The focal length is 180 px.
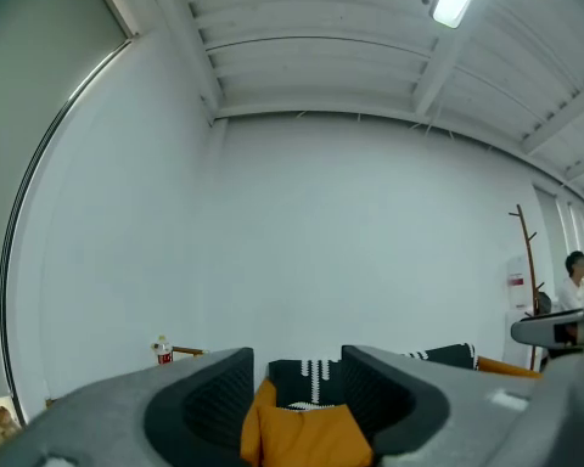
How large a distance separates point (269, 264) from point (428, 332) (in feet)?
4.146

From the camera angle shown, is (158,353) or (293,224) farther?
(293,224)

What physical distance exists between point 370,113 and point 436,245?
51.19 inches

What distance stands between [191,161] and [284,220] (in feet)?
2.891

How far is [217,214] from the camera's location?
1401 millimetres

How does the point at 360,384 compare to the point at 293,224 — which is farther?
the point at 293,224

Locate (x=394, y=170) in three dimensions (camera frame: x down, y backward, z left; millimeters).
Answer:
(-554, -1428, -862)

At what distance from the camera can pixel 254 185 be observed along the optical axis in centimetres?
145.6

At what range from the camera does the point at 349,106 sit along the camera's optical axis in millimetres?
1479

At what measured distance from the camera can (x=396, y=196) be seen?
4.437ft

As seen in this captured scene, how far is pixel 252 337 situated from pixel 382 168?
1.659 meters

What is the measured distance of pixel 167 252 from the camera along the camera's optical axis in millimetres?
1055

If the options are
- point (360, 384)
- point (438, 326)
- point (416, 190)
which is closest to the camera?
point (360, 384)

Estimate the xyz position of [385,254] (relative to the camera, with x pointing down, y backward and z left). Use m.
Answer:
(0.140, -1.215, -0.662)

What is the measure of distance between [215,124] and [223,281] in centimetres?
148.0

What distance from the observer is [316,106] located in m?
1.515

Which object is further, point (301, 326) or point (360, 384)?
point (301, 326)

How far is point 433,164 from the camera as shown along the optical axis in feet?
4.715

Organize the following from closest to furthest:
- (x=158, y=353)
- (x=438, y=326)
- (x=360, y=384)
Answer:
(x=360, y=384), (x=158, y=353), (x=438, y=326)

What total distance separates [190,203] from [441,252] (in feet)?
6.501

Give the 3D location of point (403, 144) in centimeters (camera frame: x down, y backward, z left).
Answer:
(-87.4, -152.1, -102.9)

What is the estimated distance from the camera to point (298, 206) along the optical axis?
137.3 cm

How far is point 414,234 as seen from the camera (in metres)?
1.246
